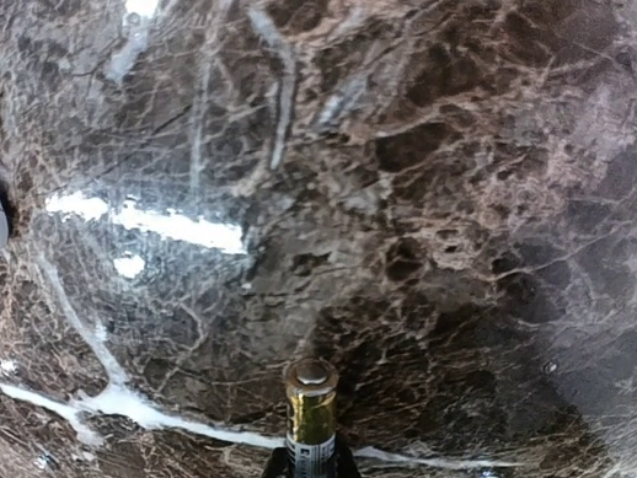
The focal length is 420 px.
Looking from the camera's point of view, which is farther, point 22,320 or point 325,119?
point 22,320

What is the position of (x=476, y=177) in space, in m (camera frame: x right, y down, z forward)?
(0.025, -0.010, 0.064)

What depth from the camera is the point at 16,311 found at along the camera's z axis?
0.285 feet

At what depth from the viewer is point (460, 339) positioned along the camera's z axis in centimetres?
7.6

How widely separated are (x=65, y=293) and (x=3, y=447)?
4.03 inches

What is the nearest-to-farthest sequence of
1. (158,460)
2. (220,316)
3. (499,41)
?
(499,41) → (220,316) → (158,460)

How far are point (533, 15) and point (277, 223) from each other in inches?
2.14

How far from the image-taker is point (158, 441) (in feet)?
0.322

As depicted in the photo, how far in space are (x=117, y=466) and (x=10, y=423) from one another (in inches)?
1.77

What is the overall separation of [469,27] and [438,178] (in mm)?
25

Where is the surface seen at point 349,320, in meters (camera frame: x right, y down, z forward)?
(0.006, 0.015, 0.077)

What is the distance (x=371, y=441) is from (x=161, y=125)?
8.0cm

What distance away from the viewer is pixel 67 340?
0.088 meters

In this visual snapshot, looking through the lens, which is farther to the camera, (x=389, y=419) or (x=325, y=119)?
(x=389, y=419)

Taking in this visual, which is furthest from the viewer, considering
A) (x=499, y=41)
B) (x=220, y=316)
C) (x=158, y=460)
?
(x=158, y=460)

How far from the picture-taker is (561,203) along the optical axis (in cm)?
6.4

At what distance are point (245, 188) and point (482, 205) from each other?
1.55 inches

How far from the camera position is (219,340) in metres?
0.082

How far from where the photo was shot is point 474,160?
0.208ft

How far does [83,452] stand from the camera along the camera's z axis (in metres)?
0.107

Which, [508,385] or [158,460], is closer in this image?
[508,385]

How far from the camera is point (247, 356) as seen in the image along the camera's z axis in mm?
83

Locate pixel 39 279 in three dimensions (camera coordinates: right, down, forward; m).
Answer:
(-0.064, 0.009, 0.081)
